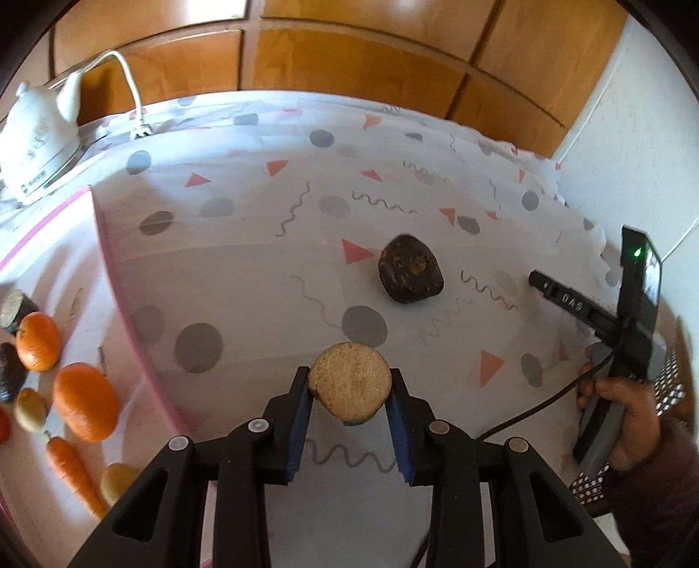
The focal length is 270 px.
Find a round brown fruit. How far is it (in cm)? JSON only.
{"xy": [350, 384], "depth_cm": 10.2}
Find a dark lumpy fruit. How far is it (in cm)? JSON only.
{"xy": [410, 273], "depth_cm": 17.5}
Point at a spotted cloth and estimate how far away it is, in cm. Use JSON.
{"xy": [245, 271], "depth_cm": 17.0}
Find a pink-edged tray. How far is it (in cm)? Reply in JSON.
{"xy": [130, 332], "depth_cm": 10.7}
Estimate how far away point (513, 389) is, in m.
0.165
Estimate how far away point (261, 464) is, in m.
0.063
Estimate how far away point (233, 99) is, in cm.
29.1
